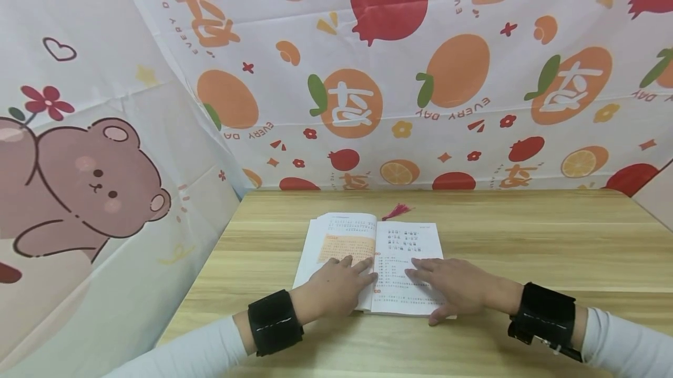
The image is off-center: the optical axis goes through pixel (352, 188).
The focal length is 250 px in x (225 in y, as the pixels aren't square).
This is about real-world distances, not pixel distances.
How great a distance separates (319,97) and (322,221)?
0.296 meters

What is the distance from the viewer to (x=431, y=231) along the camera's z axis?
55.3 centimetres

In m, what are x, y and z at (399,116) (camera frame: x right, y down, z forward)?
(0.096, -0.163, 0.507)

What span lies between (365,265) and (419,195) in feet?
1.007

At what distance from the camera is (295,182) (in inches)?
26.61

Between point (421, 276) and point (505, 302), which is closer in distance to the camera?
point (505, 302)

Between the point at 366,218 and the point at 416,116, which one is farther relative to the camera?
the point at 366,218

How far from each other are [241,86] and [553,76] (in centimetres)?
56.8

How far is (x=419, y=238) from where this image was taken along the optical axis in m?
0.544

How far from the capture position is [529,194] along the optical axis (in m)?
0.640

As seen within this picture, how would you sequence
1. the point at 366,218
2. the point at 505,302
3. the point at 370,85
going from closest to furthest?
the point at 505,302, the point at 370,85, the point at 366,218

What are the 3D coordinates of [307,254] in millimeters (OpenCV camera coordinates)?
(-94, 152, 514)

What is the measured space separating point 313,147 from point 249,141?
0.479ft

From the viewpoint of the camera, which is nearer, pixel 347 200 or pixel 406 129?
pixel 406 129

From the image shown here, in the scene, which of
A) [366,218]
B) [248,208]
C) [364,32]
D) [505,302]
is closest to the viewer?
[505,302]

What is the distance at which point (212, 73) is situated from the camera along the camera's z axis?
44.8cm

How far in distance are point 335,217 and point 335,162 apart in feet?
0.487

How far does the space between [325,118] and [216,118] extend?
0.228 m

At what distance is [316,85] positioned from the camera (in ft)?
1.502

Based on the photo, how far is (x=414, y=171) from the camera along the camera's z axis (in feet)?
2.039

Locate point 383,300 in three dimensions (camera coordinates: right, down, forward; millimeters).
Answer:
(55, 220, 435)

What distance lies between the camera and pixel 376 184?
2.193ft

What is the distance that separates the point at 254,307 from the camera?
0.309 meters
